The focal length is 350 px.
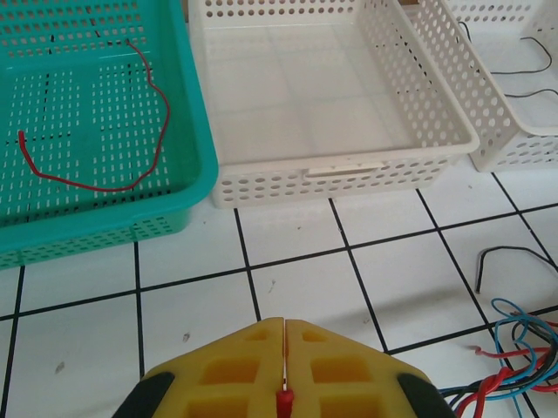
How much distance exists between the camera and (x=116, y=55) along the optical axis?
451mm

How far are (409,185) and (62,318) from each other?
1.157 ft

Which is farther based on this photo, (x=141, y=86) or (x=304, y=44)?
(x=304, y=44)

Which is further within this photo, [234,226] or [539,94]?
[539,94]

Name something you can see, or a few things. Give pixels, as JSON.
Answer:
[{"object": "red cable", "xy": [285, 402]}]

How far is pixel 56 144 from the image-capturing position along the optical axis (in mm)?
378

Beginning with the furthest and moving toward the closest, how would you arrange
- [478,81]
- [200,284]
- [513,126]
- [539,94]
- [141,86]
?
[539,94], [141,86], [478,81], [513,126], [200,284]

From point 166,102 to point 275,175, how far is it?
184 millimetres

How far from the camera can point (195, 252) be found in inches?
12.88

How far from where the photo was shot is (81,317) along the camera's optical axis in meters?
0.291

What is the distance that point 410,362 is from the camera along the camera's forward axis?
0.288m

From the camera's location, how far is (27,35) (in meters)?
0.413

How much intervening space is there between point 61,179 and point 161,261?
5.68 inches

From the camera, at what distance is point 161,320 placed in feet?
0.964

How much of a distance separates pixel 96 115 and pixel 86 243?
188 mm

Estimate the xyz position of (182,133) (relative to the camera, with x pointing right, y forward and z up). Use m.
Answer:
(-0.090, 0.328, 0.074)

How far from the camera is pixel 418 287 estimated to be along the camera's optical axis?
0.322 metres

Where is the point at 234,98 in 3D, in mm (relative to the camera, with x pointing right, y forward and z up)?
(-53, 430, 140)
